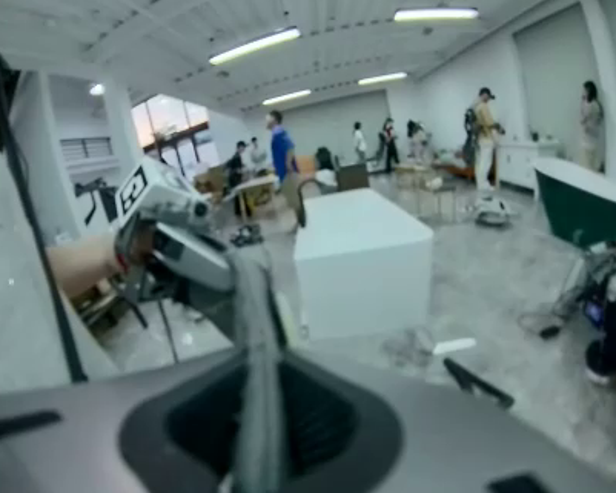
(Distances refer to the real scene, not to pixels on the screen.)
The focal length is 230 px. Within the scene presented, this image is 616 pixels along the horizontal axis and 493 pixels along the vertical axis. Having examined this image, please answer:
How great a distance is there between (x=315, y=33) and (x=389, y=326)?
386.0 cm

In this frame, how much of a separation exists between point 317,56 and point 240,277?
4865mm

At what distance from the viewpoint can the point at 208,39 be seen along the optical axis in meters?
2.123

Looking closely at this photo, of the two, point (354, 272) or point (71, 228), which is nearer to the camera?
point (354, 272)

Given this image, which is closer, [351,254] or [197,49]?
[351,254]

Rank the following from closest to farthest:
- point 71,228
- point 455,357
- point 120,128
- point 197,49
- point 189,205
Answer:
1. point 189,205
2. point 455,357
3. point 71,228
4. point 120,128
5. point 197,49

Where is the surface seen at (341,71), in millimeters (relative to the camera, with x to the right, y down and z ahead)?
(907, -3959, 4541)

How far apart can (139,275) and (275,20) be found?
11.406 feet

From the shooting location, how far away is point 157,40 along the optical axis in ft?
5.704

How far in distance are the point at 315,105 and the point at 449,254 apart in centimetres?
502.4

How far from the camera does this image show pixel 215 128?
5160mm

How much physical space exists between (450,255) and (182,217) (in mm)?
2216

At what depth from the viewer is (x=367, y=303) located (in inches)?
49.27

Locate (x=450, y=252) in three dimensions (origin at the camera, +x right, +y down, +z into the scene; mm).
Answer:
(1295, 63, 1992)

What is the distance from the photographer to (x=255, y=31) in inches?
90.51

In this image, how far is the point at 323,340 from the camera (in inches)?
53.33

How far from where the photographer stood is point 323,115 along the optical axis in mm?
5411

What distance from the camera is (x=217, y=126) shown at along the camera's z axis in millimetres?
5149

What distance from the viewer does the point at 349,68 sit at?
14.640ft

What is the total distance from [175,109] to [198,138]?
3.879 feet

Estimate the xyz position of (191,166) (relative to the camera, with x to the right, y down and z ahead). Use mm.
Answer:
(-3093, -2166, 5475)

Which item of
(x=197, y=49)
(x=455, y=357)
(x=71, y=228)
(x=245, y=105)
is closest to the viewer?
(x=455, y=357)

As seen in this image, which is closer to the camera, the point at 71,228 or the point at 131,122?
the point at 71,228
